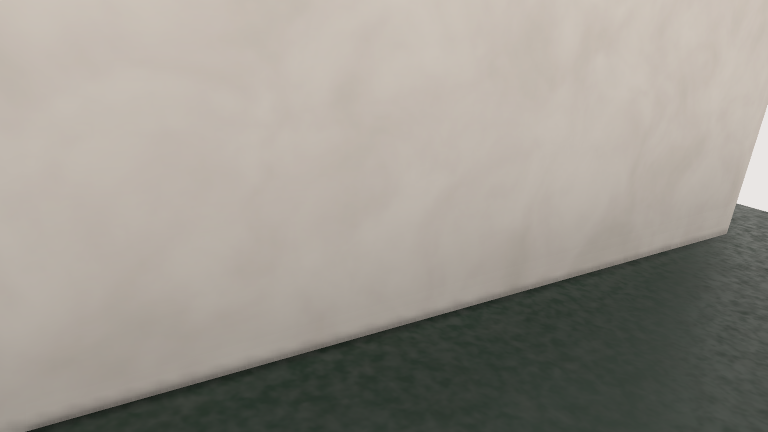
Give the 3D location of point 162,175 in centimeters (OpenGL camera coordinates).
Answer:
(-46.4, 8.5, -114.4)

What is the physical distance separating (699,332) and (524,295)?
59.2 centimetres

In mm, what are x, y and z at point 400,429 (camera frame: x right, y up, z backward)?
(38, -495, -1266)

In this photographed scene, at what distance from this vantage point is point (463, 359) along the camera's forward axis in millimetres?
1571

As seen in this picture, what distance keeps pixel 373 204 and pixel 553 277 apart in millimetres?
986

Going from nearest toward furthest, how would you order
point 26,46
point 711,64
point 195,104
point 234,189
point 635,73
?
1. point 26,46
2. point 195,104
3. point 234,189
4. point 635,73
5. point 711,64

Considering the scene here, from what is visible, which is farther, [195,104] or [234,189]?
[234,189]

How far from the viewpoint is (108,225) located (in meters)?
1.113

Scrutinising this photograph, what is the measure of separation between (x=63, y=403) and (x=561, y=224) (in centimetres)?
166.4

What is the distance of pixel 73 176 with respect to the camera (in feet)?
3.436

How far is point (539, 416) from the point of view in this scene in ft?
4.465

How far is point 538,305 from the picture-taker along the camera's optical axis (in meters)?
1.950

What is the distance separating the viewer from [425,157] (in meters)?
1.556

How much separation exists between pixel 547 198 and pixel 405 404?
3.162 feet

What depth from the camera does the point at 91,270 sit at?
1.121 m

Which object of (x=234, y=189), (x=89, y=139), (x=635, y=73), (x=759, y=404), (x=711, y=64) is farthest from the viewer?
(x=711, y=64)

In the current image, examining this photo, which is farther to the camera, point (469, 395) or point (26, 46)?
point (469, 395)

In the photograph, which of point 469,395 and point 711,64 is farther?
point 711,64

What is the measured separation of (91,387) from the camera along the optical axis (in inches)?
47.20

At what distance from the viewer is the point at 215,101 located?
1160mm

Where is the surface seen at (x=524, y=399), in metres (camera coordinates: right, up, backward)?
(0.365, -0.477, -1.421)

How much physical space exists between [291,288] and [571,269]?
1264mm

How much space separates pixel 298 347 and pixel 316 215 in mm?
383
